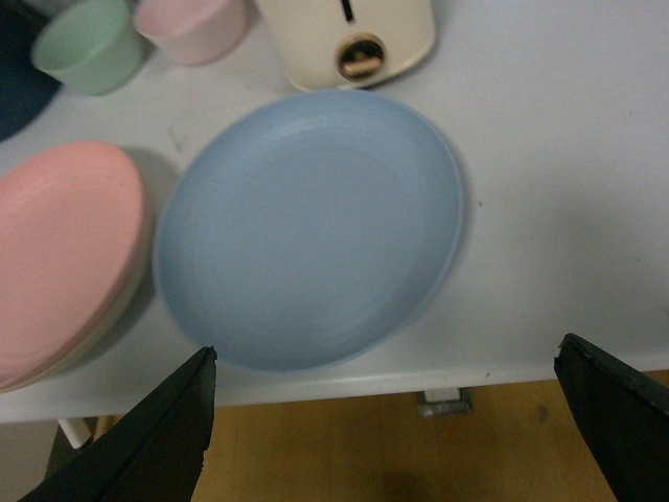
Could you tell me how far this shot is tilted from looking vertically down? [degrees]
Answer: 31
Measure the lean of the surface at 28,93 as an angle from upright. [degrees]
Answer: 6
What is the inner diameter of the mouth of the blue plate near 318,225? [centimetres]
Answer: 22
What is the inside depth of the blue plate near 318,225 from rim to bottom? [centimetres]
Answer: 2
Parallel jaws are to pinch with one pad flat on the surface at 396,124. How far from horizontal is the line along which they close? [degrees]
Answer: 52
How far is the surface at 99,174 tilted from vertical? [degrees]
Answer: 58
